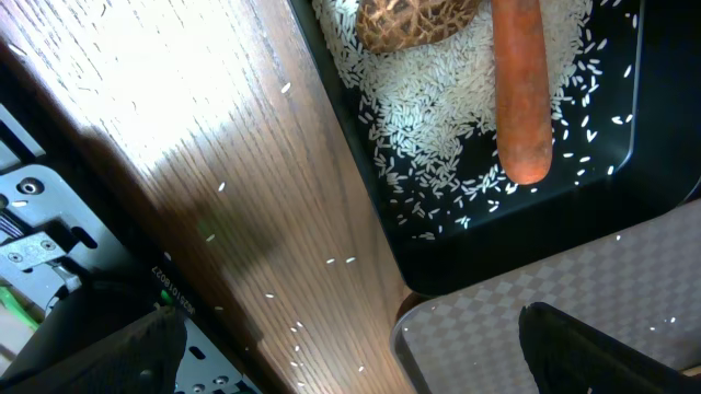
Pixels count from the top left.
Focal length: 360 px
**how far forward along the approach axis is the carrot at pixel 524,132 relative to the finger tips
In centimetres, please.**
11.4 cm

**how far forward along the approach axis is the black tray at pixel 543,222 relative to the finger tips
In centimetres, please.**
14.2 cm

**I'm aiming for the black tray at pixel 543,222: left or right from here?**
right

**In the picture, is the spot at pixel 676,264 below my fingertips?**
no

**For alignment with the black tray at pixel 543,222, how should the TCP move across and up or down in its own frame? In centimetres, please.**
13.2 cm right; 5.1 cm down

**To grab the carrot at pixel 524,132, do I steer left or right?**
right

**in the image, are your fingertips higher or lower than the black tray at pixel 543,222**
lower

